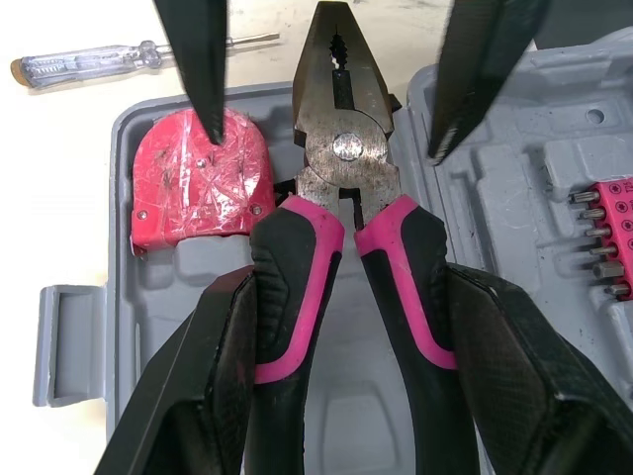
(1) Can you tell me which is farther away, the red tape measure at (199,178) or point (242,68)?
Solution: Point (242,68)
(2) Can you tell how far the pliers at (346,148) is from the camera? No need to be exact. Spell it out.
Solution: Ten centimetres
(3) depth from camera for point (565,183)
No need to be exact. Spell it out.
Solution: Fifteen centimetres
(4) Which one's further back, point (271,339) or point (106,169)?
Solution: Point (106,169)
